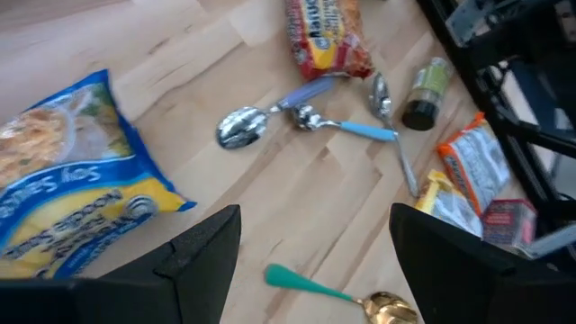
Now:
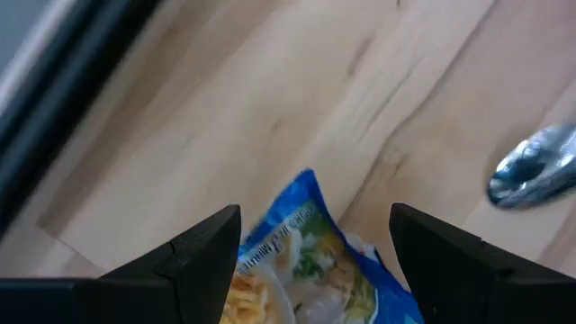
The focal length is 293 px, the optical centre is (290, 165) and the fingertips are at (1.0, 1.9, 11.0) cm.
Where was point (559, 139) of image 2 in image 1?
[252, 116]
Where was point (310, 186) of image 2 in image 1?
[103, 77]
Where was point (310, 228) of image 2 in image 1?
[99, 96]
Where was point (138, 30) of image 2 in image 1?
out of view
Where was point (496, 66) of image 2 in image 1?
[232, 75]
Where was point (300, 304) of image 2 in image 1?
[81, 128]
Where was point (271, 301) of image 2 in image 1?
[61, 126]
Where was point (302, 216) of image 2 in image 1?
[95, 87]
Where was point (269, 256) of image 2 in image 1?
[67, 103]
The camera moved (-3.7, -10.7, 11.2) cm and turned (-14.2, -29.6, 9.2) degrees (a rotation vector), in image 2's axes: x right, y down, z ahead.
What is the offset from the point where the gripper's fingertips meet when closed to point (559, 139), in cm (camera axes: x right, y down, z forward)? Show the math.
Same point in image 1: (252, 116)
Lens distortion: small
Corrected for the turn = (252, 116) rotated by (14.2, 29.6, -9.2) degrees = (397, 23)
Shift in x = 397 - 559 = -162 px
Pixels from centre = 397 - 290 = 107 px
Depth = (focal length * move right - pixels from centre * move ahead) / shift = (293 * (-3.7) - 107 * 11.2) / (-162) = (-1084.1 - 1198.4) / (-162) = -2282.5 / (-162) = 14.1 cm
Right of the camera ≈ 13.1 cm
Down from the camera ≈ -1.2 cm
From the fingertips = (right, down, depth) - fingertips = (13.1, -1.2, 14.1) - (1.0, 1.9, 11.0) = (12.1, -3.1, 3.1) cm
Between the fingers? no
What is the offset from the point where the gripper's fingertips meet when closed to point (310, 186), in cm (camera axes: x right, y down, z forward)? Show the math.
Same point in image 1: (103, 77)
Lens distortion: small
Corrected for the turn = (103, 77) rotated by (14.2, 29.6, -9.2) degrees = (252, 31)
Shift in y = 31 - 186 = -155 px
Pixels from centre = 31 - 165 = -134 px
Depth = (focal length * move down - pixels from centre * move ahead) / shift = (293 * (-10.7) - (-134) * 11.2) / (-155) = (-3135.1 - (-1500.8)) / (-155) = -1634.3 / (-155) = 10.5 cm
Right of the camera = (x - centre x) * depth / focal length = (310 - 290) * 10.5 / 293 = 0.7 cm
Down from the camera = (y - centre y) * depth / focal length = (186 - 165) * 10.5 / 293 = 0.8 cm
From the fingertips = (right, down, depth) - fingertips = (0.7, 0.8, 10.5) - (1.0, 1.9, 11.0) = (-0.3, -1.1, -0.5) cm
Between the fingers? maybe
